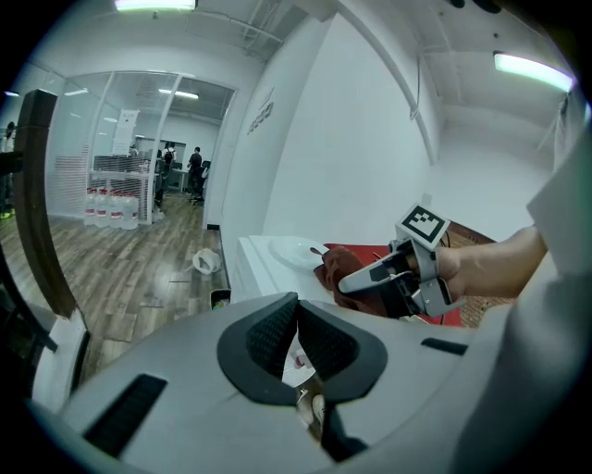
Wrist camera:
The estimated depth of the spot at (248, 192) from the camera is 32.0 in.
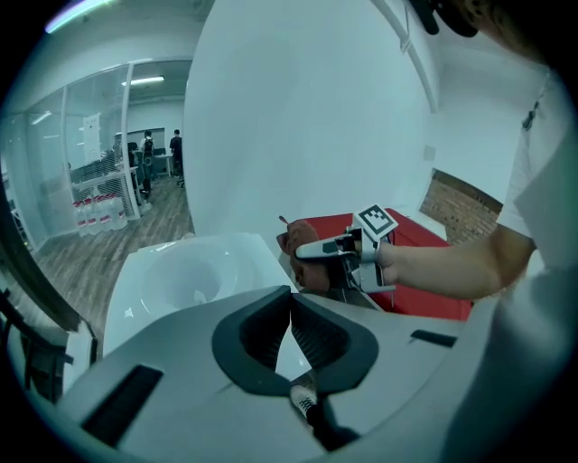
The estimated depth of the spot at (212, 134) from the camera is 11.4 in.
